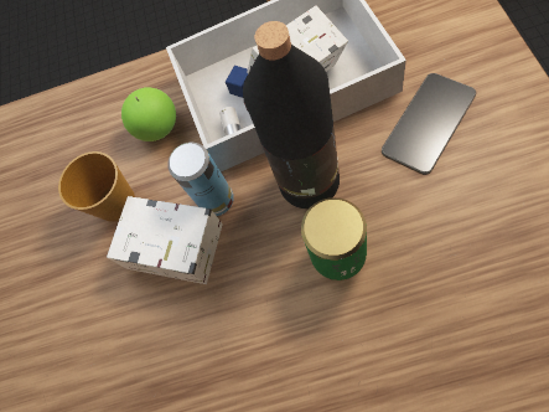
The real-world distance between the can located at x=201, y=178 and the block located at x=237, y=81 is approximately 0.22 m.
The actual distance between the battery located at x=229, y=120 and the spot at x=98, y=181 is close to 0.22 m.
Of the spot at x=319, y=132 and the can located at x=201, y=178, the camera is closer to the spot at x=319, y=132.
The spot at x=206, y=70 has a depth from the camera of 0.80 m.
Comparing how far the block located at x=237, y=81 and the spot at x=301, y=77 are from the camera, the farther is the block located at x=237, y=81.
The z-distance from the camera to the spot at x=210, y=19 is 1.90 m.
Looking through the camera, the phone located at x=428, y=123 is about 0.69 m away.
